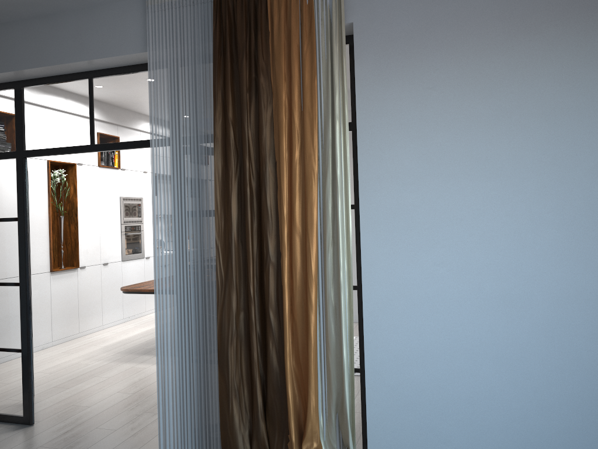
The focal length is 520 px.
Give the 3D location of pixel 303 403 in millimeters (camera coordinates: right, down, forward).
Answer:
(26, 1139, 3063)

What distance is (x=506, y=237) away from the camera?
9.24 feet

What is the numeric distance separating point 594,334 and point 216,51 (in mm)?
2655

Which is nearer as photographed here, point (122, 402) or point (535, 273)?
point (535, 273)

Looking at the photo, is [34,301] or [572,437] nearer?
[572,437]

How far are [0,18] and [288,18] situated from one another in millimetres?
2221

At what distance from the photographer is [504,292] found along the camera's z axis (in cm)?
282

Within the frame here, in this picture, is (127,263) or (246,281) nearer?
(246,281)

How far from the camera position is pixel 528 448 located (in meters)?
2.79

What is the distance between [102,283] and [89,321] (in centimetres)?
59

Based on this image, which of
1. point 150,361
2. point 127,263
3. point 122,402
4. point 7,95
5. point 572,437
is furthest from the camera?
point 127,263

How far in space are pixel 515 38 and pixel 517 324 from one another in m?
1.54

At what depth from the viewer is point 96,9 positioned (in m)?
3.61

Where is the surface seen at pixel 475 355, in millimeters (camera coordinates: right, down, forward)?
(978, 797, 2866)

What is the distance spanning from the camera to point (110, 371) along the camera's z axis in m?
5.44

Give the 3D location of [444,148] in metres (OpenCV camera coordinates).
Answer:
(0.82, -0.35, 2.91)

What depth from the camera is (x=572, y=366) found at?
272 cm

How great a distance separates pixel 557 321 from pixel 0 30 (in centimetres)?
423

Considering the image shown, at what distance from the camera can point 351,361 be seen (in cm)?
301

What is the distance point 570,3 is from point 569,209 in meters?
1.08

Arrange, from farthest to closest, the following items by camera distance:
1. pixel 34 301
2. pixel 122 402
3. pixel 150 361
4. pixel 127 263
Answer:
pixel 127 263, pixel 34 301, pixel 150 361, pixel 122 402

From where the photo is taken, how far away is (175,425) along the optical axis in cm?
336

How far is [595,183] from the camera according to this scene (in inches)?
106
